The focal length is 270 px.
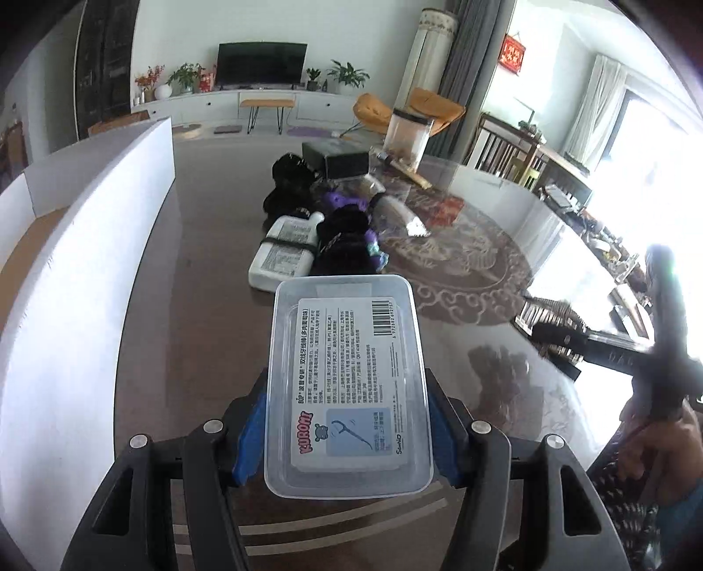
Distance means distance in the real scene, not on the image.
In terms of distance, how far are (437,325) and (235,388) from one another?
0.547 ft

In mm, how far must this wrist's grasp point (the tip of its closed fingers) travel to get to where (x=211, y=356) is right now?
95

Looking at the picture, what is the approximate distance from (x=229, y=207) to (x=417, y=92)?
2.75 meters

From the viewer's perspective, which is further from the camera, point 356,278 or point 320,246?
point 320,246

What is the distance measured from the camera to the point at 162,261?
0.21 metres

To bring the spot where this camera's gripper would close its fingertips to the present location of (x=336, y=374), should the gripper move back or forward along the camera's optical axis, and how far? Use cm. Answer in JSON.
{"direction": "back", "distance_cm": 2.9}

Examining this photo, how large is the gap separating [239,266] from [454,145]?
2.84 metres

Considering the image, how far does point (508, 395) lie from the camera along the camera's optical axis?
188 millimetres

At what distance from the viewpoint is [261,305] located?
20.0 cm

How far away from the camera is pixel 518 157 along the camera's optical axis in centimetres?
181.6

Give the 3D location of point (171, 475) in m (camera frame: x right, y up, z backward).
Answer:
(-0.052, -0.052, -0.056)

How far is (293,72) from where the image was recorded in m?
1.95

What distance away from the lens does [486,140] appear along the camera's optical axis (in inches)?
76.72

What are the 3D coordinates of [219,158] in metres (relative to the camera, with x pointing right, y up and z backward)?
(-0.214, 0.246, -0.379)

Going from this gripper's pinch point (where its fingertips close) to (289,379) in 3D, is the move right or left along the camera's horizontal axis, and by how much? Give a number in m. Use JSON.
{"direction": "left", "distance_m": 0.021}

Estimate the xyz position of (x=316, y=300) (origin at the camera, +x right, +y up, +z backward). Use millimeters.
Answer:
(-13, 1, -123)

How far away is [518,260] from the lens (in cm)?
34.5

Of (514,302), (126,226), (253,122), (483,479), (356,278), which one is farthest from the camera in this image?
(253,122)

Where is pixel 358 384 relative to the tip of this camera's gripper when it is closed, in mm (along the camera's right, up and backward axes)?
(5, 4, 31)

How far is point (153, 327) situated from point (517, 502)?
0.31 meters

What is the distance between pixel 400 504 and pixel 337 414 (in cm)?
9.4

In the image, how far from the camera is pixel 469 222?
38.2 cm

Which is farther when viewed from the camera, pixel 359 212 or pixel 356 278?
pixel 359 212

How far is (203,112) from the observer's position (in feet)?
6.27

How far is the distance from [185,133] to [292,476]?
2771mm

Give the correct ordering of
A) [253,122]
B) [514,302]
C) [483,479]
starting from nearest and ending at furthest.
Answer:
1. [483,479]
2. [514,302]
3. [253,122]

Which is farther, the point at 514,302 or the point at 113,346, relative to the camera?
the point at 514,302
